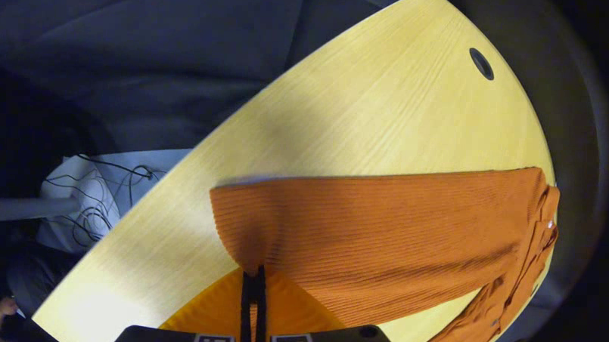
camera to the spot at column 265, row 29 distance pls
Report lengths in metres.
About 0.428 metres from the camera.

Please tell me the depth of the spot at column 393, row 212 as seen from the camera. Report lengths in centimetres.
That's 16.0 centimetres.

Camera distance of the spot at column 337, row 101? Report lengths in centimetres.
I'd estimate 15.5 centimetres.

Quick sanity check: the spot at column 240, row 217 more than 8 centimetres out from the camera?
Yes.

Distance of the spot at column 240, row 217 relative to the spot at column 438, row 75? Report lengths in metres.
I get 0.222 metres.

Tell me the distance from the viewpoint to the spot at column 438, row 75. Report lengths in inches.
7.5 inches or so.

